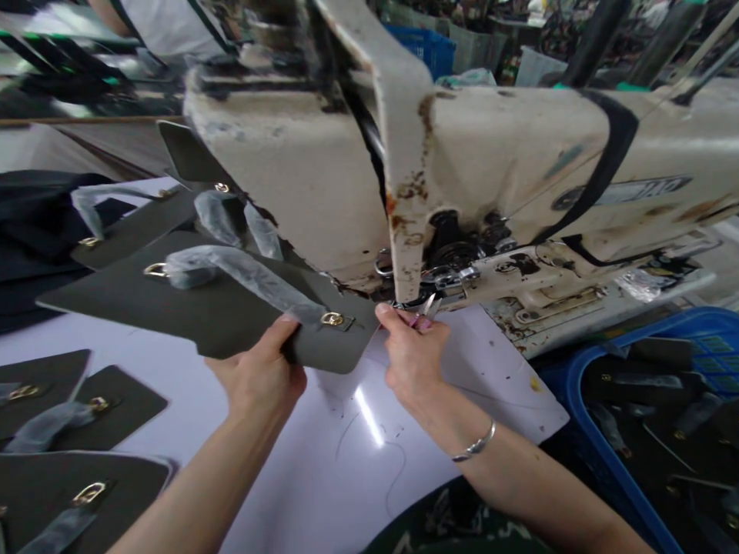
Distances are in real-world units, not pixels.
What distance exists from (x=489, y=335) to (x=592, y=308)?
238mm

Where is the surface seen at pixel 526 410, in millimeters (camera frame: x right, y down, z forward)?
(224, 265, 303)

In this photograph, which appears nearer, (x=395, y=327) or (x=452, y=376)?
(x=395, y=327)

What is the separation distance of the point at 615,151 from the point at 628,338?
1.496 ft

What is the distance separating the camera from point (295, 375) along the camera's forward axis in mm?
275

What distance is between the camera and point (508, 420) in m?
0.302

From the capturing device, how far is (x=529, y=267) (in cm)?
29.3

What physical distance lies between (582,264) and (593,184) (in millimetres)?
233

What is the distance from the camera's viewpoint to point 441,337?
0.249 metres

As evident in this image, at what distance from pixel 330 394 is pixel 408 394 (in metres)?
0.199

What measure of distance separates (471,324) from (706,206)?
350mm

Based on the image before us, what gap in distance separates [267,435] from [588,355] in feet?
1.435

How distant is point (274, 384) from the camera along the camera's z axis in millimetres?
250

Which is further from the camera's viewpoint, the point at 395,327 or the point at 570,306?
the point at 570,306

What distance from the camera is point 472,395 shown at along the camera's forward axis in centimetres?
33.5

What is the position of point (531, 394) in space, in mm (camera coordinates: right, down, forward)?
(238, 241, 309)

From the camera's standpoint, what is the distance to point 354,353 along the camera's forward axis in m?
0.268

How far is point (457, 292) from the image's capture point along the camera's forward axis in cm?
29.1

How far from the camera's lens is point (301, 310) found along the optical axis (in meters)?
0.276

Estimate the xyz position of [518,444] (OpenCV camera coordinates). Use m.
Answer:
(0.135, 0.213, 0.196)
